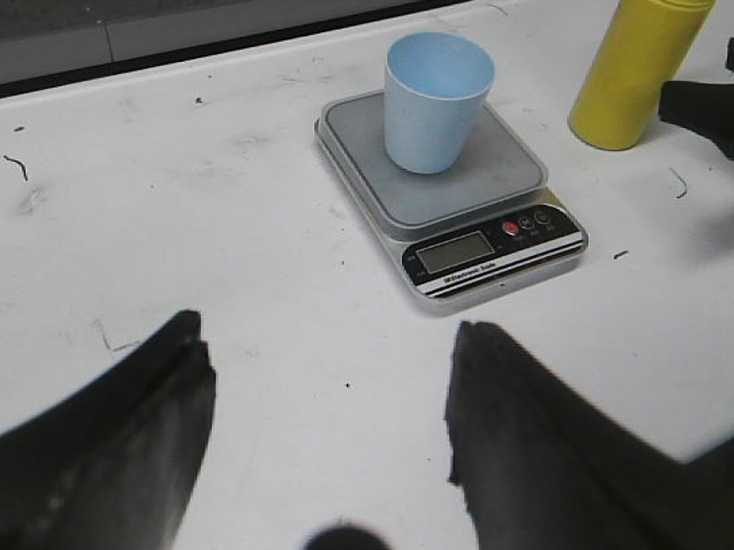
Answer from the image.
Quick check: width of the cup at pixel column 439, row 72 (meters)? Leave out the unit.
0.066
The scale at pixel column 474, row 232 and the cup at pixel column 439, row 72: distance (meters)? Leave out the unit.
0.120
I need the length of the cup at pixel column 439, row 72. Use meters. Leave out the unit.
0.099
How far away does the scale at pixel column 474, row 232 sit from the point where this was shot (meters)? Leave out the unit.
0.482
